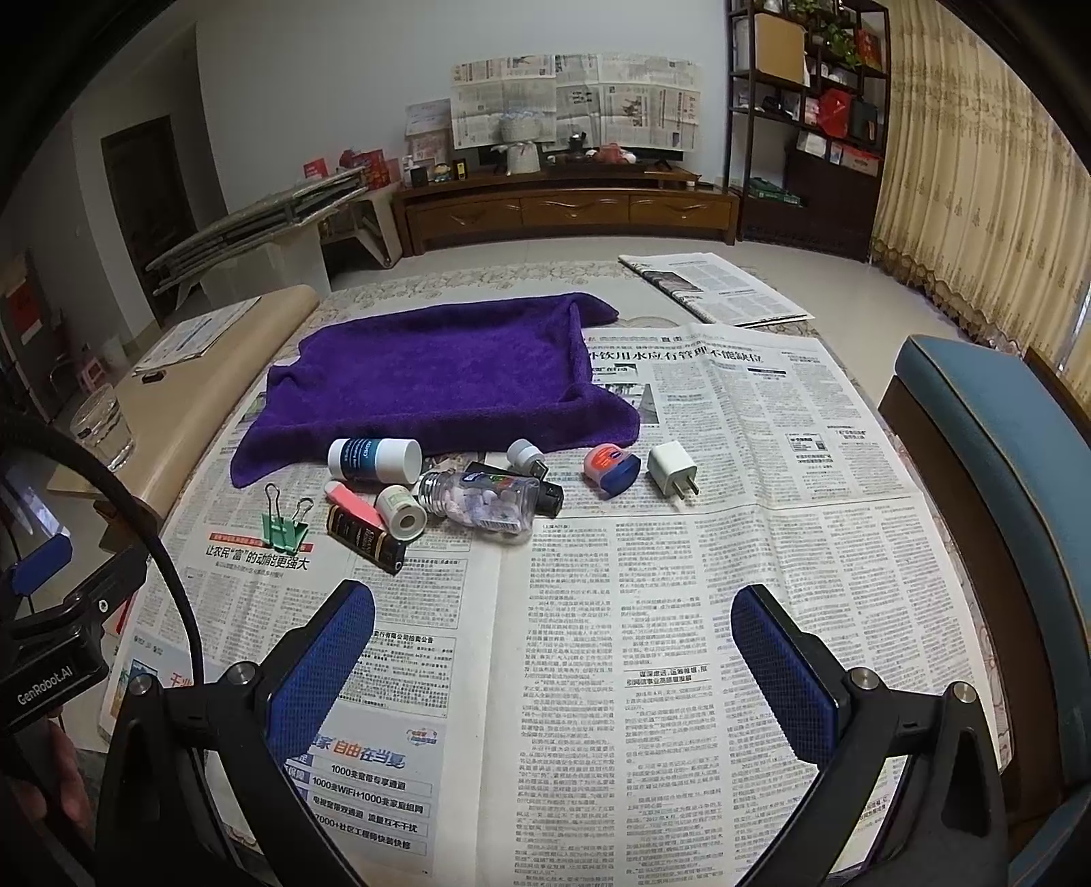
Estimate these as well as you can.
Q1. Would the white charger have to shift right in the image to move horizontally toward the green binder clip? Answer in JSON.
A1. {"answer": "no"}

Q2. If a person has spotted the green binder clip, is looking leftward in the picture the right advice for finding the white charger? Answer in JSON.
A2. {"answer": "no"}

